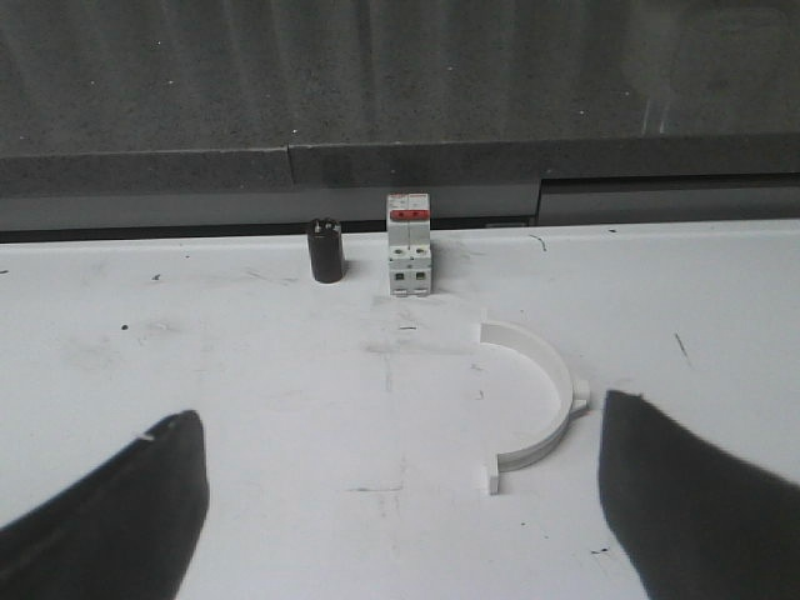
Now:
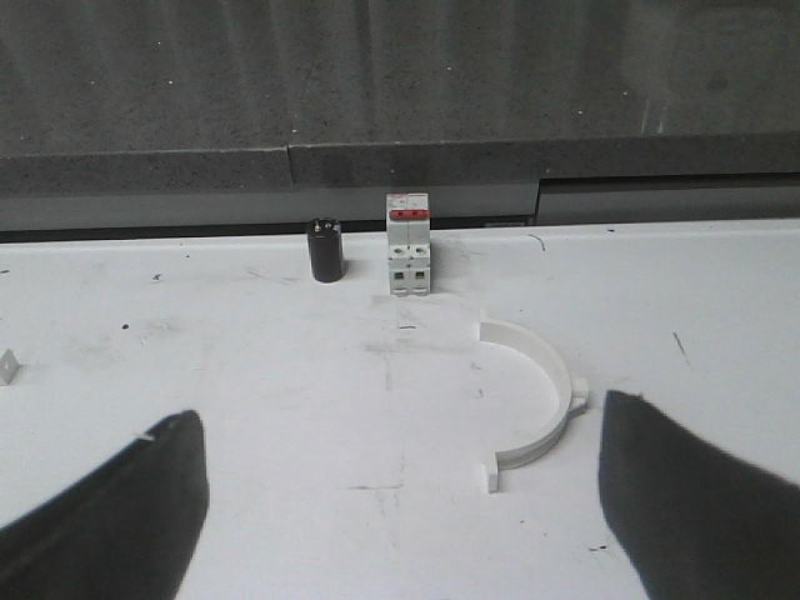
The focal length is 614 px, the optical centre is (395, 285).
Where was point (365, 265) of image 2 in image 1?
[366, 266]
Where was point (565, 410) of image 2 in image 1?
[566, 412]
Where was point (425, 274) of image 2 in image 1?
[426, 274]
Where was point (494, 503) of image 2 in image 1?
[495, 505]
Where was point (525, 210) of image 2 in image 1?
[526, 211]
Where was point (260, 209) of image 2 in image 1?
[260, 209]
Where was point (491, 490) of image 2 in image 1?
[492, 492]
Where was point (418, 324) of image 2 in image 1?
[418, 325]
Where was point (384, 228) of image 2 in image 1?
[384, 228]
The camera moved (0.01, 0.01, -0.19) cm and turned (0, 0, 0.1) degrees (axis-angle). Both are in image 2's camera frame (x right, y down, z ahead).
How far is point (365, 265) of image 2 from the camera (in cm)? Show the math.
Match in image 1: (366, 266)
Lens distortion: small
With the camera's turn undone = (366, 266) rotated by (0, 0, -0.1) degrees = (366, 266)
Parallax in x = 366 - 365 = 1 px, too small to triangulate
Depth: about 55.9 cm
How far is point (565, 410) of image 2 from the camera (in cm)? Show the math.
Match in image 1: (566, 412)
Lens distortion: small
With the camera's turn undone = (566, 412) rotated by (0, 0, -0.1) degrees = (566, 412)
Parallax in y = 412 - 410 = 2 px, too small to triangulate
Depth: about 40.6 cm
